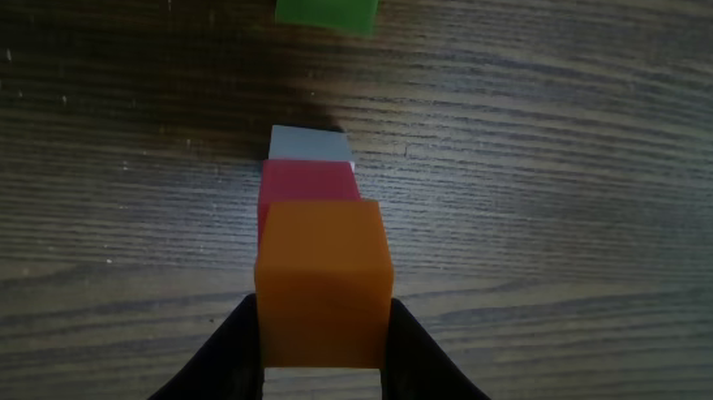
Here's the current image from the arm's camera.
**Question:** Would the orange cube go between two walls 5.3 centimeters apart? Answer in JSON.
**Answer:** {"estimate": true}

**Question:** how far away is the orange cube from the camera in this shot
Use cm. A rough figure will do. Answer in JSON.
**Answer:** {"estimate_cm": 8}

